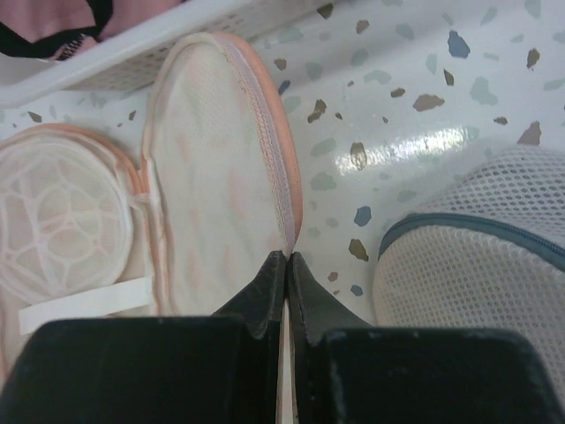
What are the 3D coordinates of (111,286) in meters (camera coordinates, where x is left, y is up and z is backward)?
(0.150, -0.058, -0.291)

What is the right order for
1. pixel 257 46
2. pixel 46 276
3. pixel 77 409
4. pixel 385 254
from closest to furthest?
pixel 77 409 < pixel 385 254 < pixel 257 46 < pixel 46 276

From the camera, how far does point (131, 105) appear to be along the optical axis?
30.4 centimetres

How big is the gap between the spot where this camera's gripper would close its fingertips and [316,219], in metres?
0.124

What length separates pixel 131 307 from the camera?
0.944 ft

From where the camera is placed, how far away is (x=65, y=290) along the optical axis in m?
0.302

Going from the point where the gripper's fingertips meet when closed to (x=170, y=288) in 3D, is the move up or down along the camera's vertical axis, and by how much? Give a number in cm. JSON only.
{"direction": "down", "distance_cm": 3.9}

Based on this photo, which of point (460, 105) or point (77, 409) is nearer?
point (77, 409)

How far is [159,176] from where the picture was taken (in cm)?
27.2

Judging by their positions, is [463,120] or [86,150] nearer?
[463,120]

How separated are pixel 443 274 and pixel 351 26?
0.193 metres

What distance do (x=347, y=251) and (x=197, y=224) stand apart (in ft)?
0.369

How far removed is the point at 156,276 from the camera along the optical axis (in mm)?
283

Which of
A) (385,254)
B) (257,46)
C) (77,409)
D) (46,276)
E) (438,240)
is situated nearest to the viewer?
(77,409)

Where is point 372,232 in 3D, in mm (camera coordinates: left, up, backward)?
(-62, -11, -261)

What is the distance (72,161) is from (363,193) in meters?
0.244

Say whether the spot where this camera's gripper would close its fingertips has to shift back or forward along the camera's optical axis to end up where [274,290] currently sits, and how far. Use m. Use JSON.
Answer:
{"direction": "back", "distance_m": 0.051}

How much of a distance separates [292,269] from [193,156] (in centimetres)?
13.1

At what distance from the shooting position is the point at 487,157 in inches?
9.51

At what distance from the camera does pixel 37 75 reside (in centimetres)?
20.0

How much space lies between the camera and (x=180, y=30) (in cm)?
18.1

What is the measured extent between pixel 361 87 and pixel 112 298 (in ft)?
0.867

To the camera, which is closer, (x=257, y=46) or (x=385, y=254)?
(x=385, y=254)

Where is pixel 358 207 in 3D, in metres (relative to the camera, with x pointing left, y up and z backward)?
(-0.052, 0.008, -0.262)

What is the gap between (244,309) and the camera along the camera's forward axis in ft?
0.278

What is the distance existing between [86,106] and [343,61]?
9.16 inches

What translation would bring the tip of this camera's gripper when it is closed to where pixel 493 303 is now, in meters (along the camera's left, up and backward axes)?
(-0.102, -0.024, -0.020)
